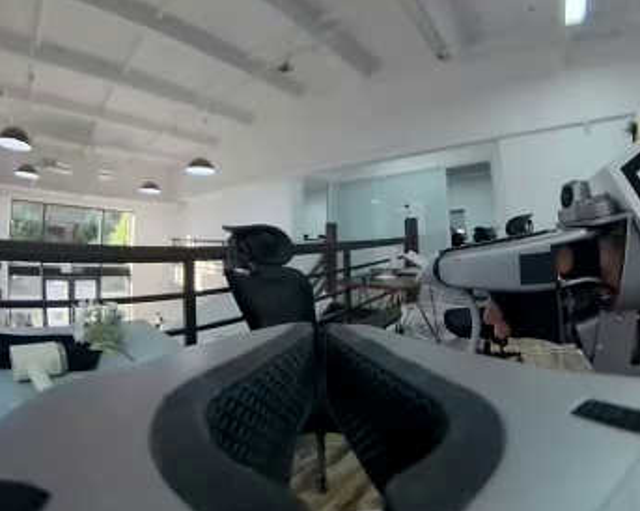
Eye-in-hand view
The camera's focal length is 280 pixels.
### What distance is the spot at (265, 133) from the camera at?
529.0cm from the camera.

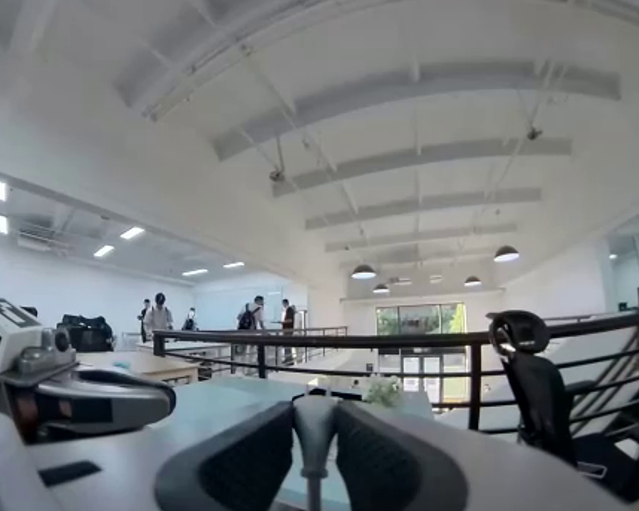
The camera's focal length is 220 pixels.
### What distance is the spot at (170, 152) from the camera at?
255.0cm from the camera.

